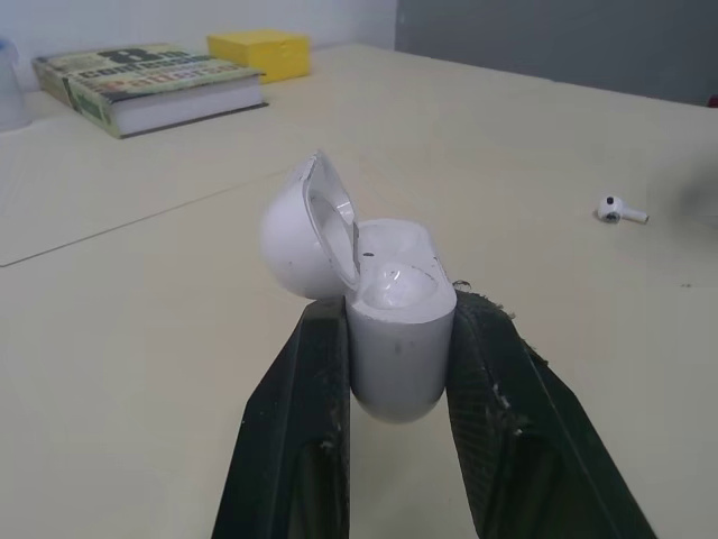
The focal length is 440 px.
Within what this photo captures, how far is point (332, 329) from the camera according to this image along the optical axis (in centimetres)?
7.5

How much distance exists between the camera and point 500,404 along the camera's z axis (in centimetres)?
6.2

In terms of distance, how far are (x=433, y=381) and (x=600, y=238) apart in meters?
0.23

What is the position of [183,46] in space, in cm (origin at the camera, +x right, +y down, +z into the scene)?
(-24.3, -30.6, 59.5)

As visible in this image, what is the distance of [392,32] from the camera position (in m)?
0.84

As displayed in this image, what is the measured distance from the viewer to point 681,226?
280mm

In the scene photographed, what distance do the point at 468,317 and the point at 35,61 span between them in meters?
0.63

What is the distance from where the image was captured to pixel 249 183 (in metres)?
0.32

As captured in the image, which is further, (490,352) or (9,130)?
(9,130)

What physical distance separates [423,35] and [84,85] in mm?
607

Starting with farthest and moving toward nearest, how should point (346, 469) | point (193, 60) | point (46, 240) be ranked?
point (193, 60) → point (46, 240) → point (346, 469)

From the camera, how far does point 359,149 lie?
1.231 ft

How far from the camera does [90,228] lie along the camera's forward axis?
26.9cm

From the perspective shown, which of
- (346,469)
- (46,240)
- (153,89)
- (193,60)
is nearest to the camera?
(346,469)

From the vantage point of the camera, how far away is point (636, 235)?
0.27 meters

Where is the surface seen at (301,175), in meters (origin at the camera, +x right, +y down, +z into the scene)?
(-0.012, -0.019, 0.087)

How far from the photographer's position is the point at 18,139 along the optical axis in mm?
392

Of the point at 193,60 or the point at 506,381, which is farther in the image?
the point at 193,60

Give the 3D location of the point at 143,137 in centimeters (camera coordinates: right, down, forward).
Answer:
(-19.9, -12.2, 39.8)

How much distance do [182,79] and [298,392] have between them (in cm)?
45.5
